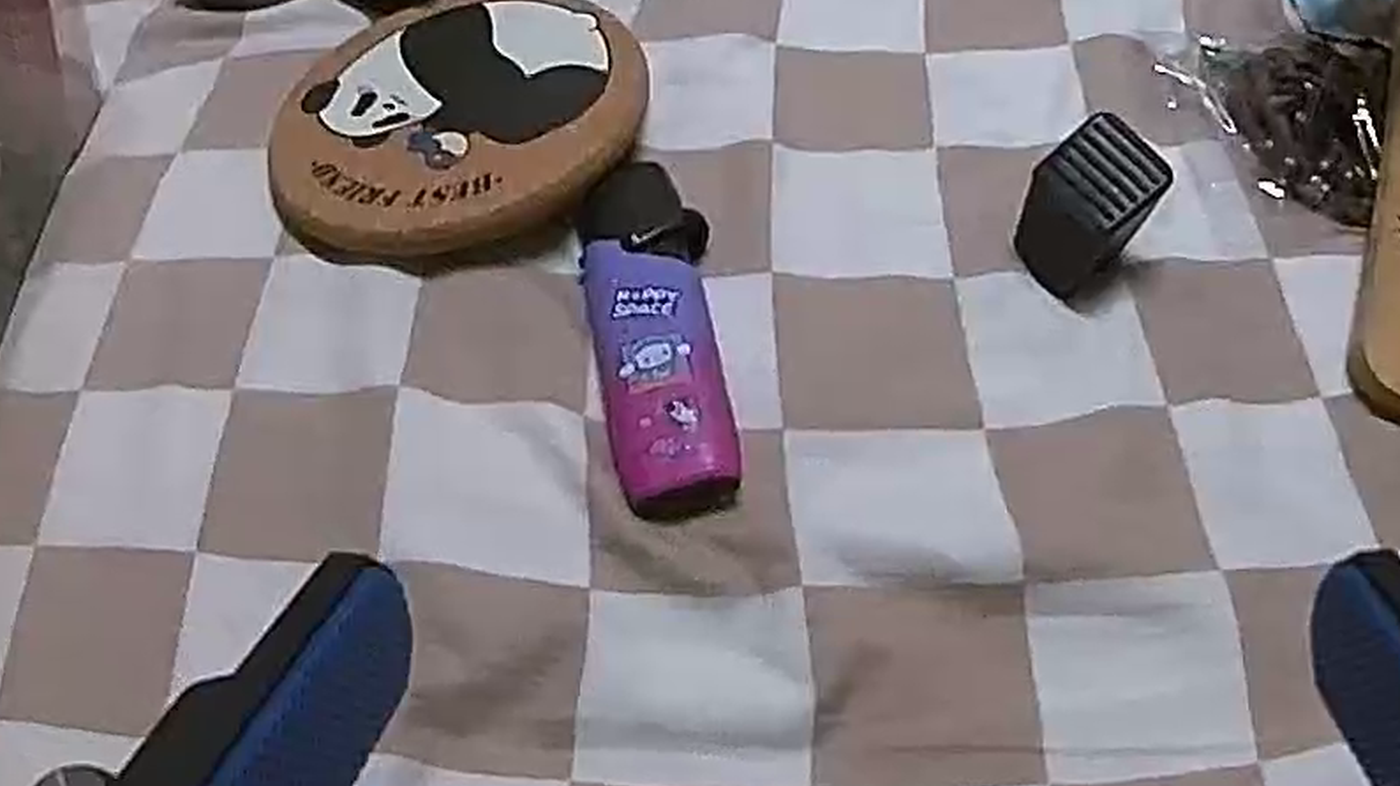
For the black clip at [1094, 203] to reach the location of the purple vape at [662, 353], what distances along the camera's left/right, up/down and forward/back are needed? Left: 3.5 in / down: 1.2 in / back: 0.7 in
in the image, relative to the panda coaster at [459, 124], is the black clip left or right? Right
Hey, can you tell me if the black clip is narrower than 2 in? Yes
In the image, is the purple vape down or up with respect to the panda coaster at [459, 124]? Down
